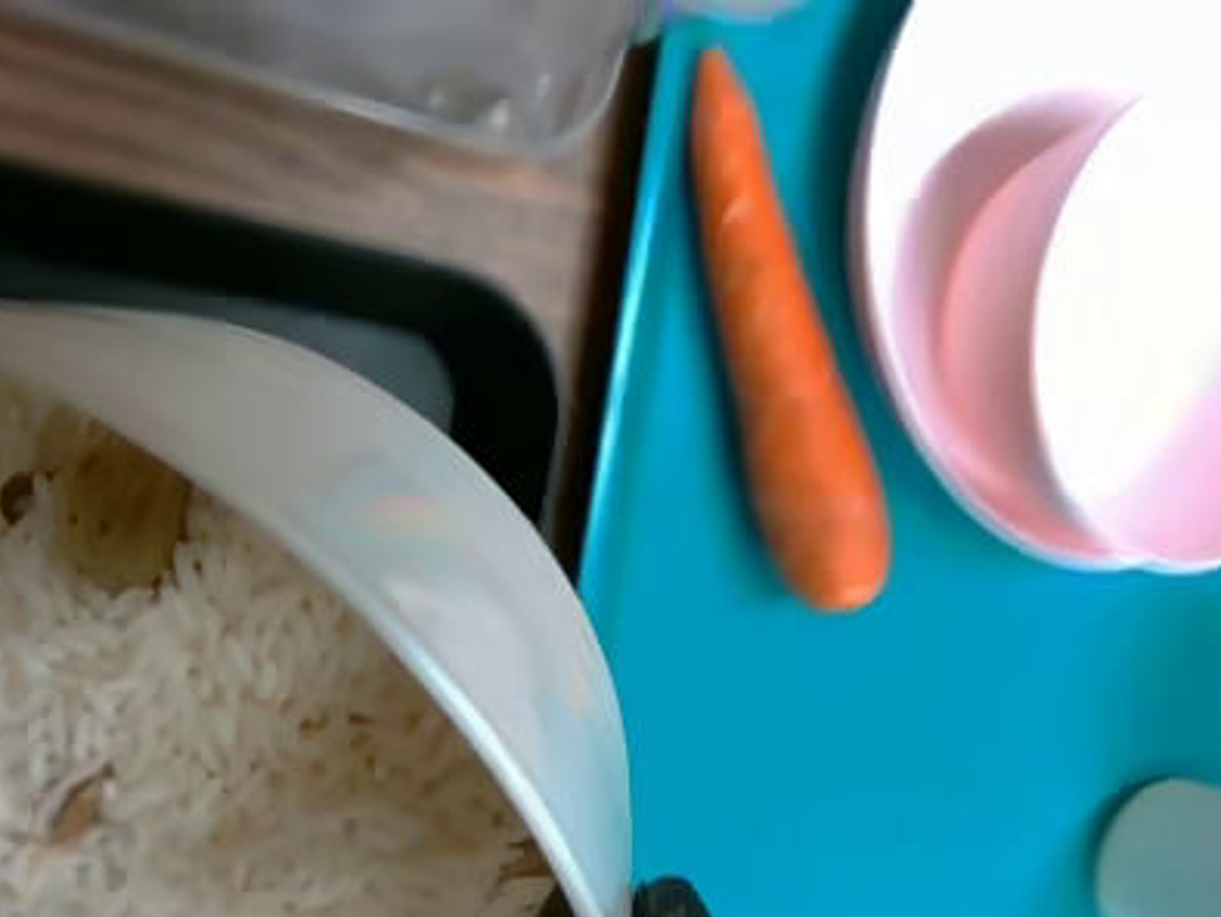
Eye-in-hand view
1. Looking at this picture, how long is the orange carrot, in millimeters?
116
